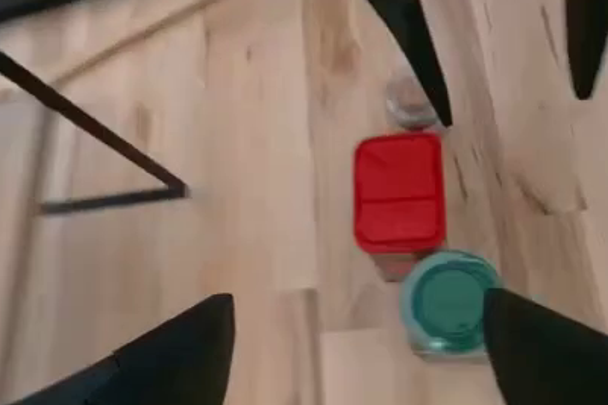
Prompt: How far ahead of the fingertips is the green-lidded jar @ (451, 279), measured along the gripper's pointing direction?
Options: 45 mm | 96 mm
Response: 96 mm

Prompt: How far do I need to slide sideways to line up with the green-lidded jar @ (451, 279)?
Options: 47 mm left | 47 mm right
Response: 47 mm right

